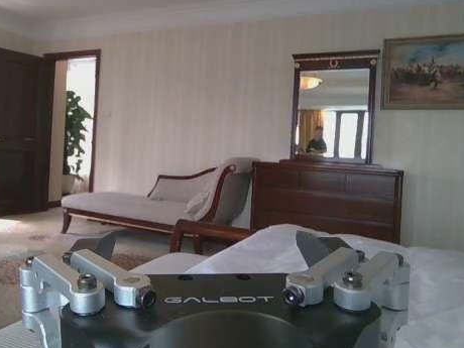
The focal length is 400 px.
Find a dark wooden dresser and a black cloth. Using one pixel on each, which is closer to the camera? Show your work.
Dark wooden dresser: at (328, 198), depth ≈ 310.8 cm
Black cloth: at (319, 145), depth ≈ 355.8 cm
Compare the depths: 310.8 < 355.8
Closer to the camera: dark wooden dresser
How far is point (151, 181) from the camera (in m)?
4.338
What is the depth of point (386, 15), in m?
3.355
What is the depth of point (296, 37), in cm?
369.5
